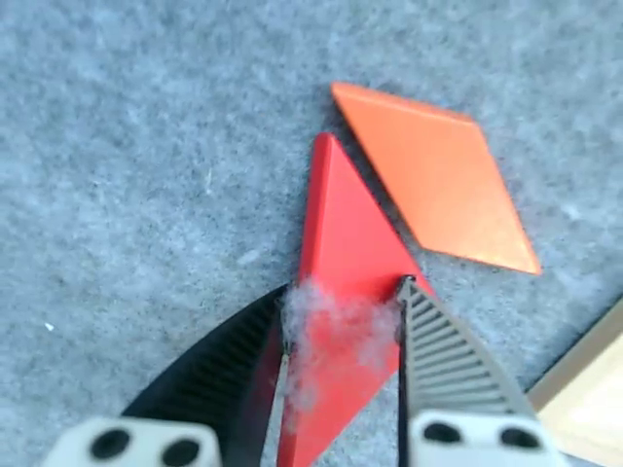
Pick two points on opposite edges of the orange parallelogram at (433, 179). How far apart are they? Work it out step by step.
Physical size ≈ 2.5 cm
Edge pixels: (394, 202), (488, 148)
Size in the image = √((488 - 394)² + (202 - 148)²) = 108 px
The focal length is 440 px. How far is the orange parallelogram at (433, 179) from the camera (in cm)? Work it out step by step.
Depth = focal length · physical size / size in the image = 440 · 2.5 / 108 = 10.2 cm
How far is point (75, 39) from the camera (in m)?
0.09
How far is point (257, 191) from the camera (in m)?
0.11
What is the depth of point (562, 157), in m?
0.10
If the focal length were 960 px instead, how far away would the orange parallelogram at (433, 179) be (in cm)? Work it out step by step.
Depth = focal length · physical size / size in the image = 960 · 2.5 / 108 = 22.2 cm
